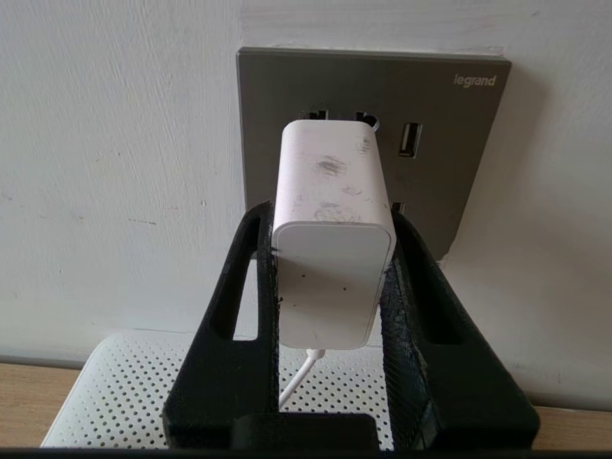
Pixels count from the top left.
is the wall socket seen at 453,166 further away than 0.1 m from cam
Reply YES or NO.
YES.
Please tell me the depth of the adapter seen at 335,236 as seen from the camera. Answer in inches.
4.0 in.
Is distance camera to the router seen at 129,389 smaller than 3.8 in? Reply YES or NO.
NO.
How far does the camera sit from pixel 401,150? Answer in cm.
15.3 cm.
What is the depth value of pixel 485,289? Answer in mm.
203 mm.
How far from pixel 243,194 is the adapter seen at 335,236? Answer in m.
0.075 m.
